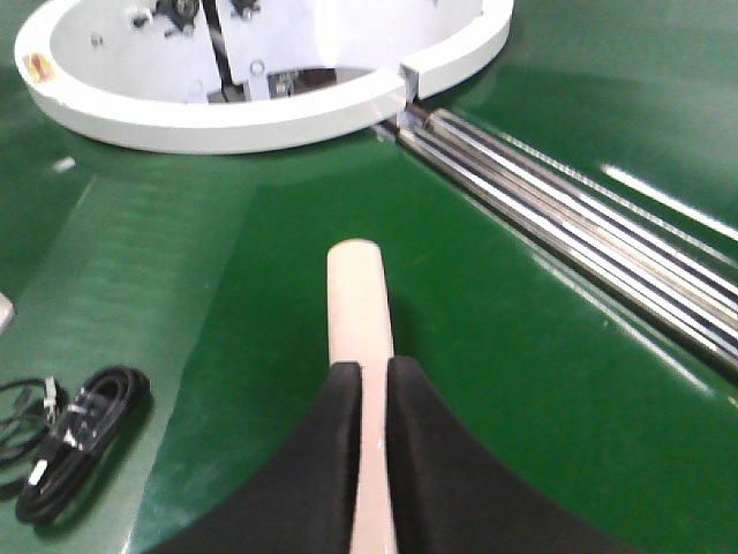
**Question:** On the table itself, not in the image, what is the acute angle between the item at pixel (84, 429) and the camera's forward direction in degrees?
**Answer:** 15

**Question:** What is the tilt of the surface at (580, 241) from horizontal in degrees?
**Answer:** 1

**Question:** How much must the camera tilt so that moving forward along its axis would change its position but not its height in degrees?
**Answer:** 47

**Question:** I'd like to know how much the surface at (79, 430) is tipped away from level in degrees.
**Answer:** 16

